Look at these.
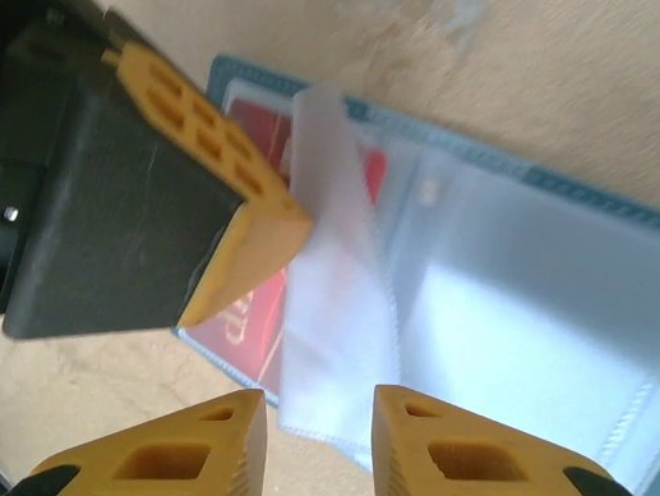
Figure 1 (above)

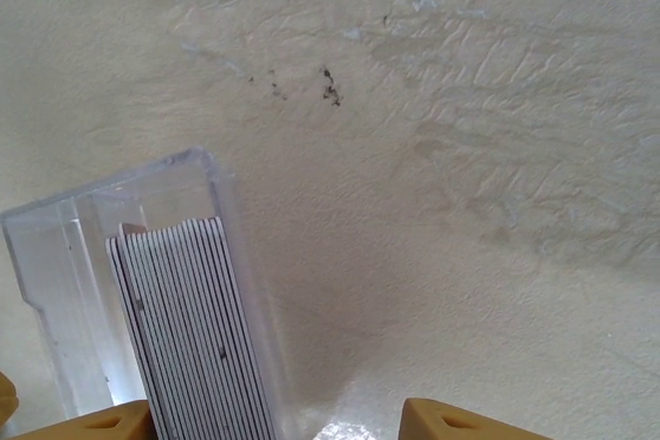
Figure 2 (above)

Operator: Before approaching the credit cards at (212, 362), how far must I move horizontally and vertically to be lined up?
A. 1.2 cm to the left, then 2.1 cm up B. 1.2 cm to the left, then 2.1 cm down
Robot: A. 1.2 cm to the left, then 2.1 cm up
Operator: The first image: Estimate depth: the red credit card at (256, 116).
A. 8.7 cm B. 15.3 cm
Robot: B. 15.3 cm
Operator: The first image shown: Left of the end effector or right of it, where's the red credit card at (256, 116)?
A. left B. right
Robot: A. left
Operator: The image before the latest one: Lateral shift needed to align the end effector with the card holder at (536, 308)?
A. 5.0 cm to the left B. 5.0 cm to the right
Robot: B. 5.0 cm to the right
